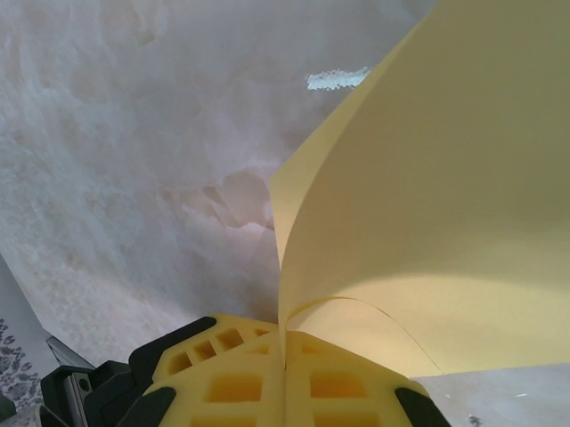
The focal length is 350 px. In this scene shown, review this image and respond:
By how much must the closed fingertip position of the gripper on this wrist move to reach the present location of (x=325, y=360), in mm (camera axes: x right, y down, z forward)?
(8, -5, -20)

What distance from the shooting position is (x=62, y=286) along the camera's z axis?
37.6 cm

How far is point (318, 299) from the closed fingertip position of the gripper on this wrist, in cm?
4.4

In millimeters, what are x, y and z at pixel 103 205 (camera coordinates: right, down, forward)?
(-121, -8, 231)

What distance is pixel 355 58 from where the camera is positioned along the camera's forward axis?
98mm

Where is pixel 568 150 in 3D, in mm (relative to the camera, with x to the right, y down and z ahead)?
(64, -15, 78)

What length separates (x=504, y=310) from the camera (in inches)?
3.94

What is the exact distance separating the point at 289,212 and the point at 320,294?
0.110 feet

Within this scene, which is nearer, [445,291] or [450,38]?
[450,38]

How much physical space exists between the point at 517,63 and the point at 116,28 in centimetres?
15.2

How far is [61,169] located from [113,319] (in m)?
0.152

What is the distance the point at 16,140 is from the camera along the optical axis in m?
0.271

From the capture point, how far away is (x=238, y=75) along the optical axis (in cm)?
12.4

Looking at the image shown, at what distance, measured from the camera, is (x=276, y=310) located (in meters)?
0.172

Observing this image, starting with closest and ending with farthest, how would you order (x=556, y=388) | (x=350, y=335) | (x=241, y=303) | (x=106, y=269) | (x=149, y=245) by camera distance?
(x=556, y=388)
(x=350, y=335)
(x=241, y=303)
(x=149, y=245)
(x=106, y=269)

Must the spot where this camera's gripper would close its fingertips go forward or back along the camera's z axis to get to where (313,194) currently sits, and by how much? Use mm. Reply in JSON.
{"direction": "forward", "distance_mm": 30}

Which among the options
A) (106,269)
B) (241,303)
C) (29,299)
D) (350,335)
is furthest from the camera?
(29,299)

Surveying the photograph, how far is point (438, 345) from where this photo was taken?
117mm

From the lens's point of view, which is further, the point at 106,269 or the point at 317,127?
the point at 106,269

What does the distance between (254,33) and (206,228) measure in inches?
3.72

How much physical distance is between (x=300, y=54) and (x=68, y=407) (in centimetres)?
16.4

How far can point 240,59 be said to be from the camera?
120mm

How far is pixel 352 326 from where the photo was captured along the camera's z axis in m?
0.135

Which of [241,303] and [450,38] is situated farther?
[241,303]

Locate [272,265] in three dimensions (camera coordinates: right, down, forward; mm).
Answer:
(-6, 22, 158)

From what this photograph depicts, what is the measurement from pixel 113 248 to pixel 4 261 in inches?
15.26

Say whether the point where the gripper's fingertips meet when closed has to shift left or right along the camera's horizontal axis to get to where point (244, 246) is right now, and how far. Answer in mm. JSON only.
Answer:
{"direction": "left", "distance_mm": 20}
